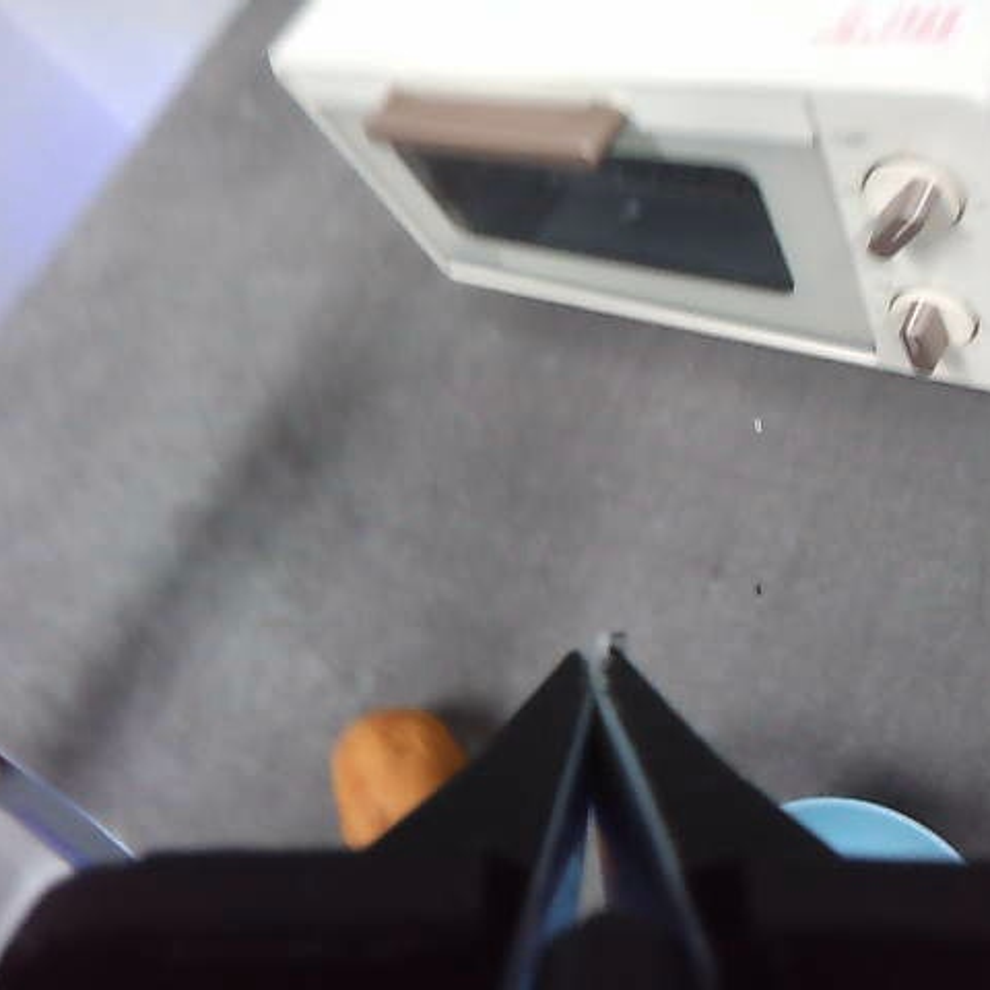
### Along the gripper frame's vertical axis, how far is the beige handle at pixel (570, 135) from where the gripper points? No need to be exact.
3 inches up

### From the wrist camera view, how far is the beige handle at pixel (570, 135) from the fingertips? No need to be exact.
About 11 inches

